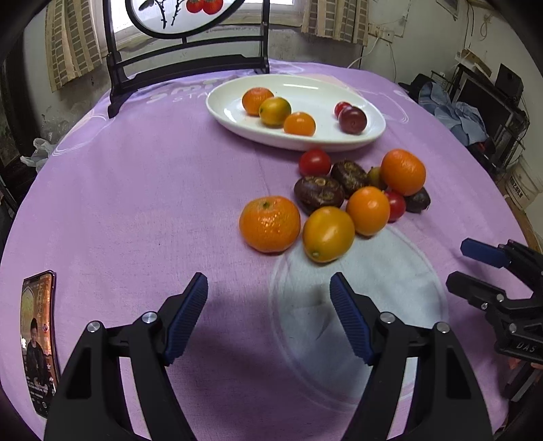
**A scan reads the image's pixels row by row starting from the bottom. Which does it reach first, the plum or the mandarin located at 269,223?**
the mandarin

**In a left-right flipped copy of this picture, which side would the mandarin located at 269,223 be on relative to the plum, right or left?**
right

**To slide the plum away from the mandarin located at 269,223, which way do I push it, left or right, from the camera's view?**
right

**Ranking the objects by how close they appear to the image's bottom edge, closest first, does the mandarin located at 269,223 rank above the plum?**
yes

